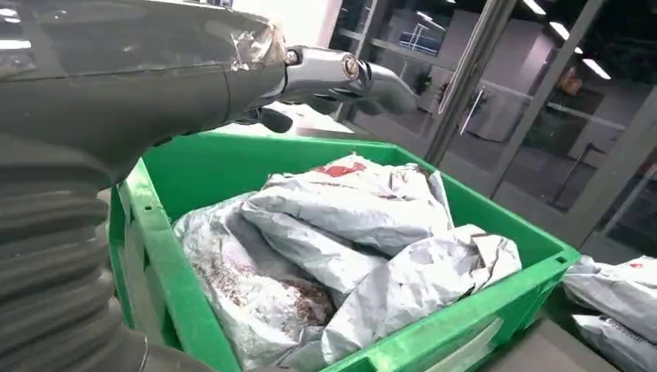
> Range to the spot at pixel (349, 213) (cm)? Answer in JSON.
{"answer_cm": 26.8}
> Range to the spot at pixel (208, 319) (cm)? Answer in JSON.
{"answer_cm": 13.1}
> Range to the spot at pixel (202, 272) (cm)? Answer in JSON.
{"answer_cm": 21.9}
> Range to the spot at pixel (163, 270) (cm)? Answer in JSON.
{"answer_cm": 14.5}
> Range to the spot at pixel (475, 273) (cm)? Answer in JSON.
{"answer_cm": 20.9}
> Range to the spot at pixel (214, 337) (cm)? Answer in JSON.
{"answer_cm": 12.5}
